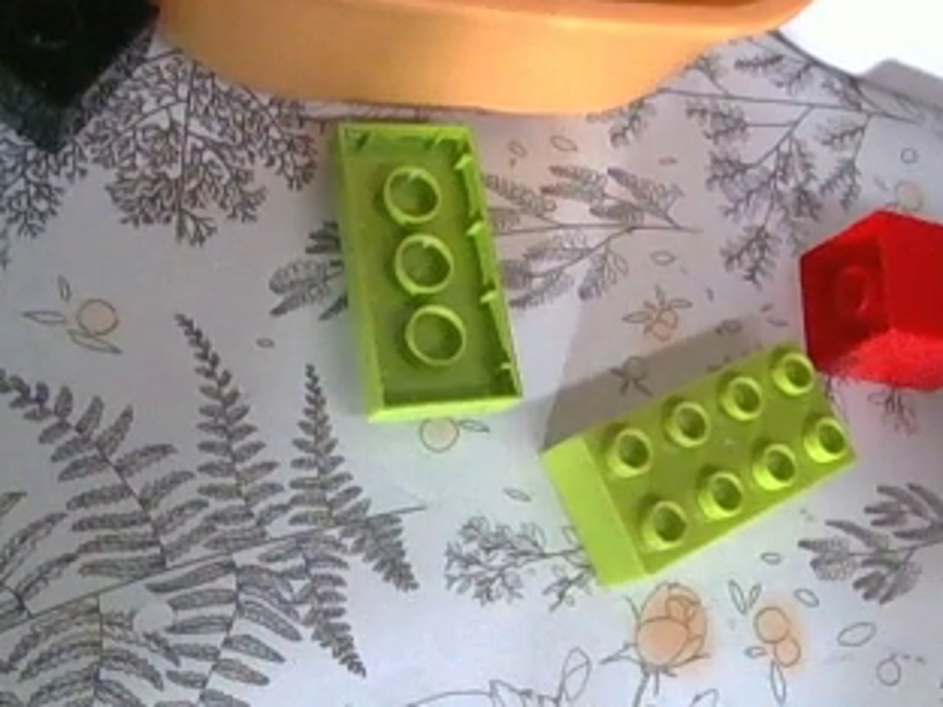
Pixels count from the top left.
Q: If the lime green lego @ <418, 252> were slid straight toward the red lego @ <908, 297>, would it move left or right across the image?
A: right
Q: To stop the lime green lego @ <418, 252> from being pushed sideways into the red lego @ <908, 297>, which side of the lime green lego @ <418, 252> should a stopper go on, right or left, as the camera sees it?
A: right
